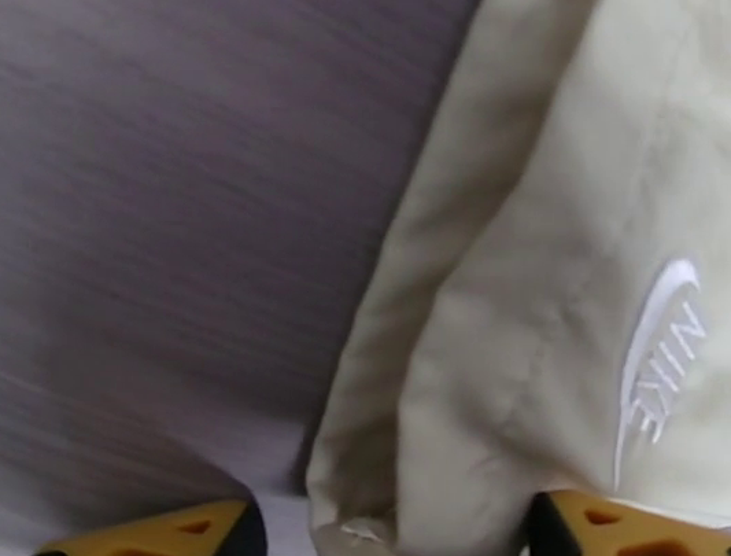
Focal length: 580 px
1. What's the range from the camera to the label at column 649, row 372 (centimeters)?
9.4
2. Please report the distance between the lens and the spot at column 305, row 212. Answer in centimeters.
6.9
3. What distance is the spot at column 166, row 341 from the camera at (centimeters)?
7.2
4. How far is the label at column 649, row 372 from the spot at column 535, row 275 (centimeters)?
3.8
